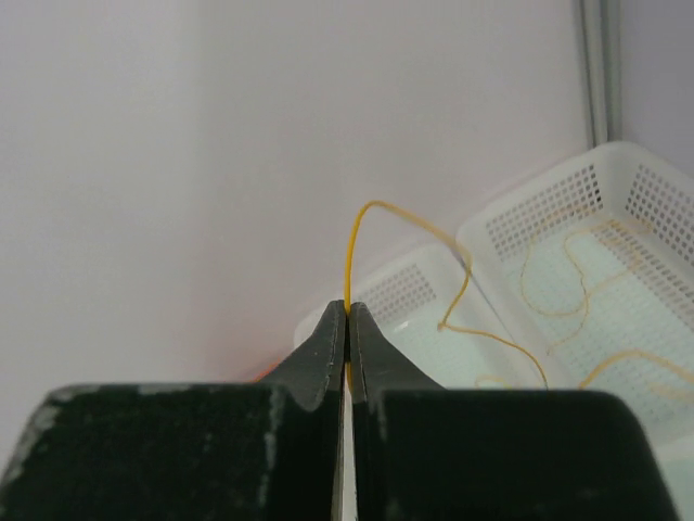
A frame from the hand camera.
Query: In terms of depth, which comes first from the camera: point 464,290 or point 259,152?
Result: Point 259,152.
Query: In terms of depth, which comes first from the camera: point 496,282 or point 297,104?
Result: Point 297,104.
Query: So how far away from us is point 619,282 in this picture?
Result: 554 millimetres.
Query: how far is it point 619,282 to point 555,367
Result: 155 millimetres.
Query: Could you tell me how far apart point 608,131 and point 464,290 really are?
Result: 290 millimetres.
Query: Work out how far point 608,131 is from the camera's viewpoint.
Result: 561 millimetres.
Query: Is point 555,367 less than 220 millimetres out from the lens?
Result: No.
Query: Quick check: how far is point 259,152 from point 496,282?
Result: 346 millimetres.
